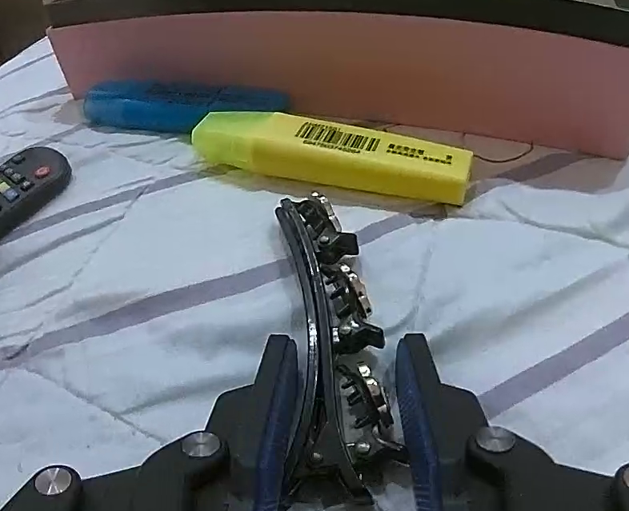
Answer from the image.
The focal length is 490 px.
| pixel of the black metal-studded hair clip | (337, 319) |
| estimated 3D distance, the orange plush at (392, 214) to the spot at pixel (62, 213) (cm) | no orange plush visible |
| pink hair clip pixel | not in view |
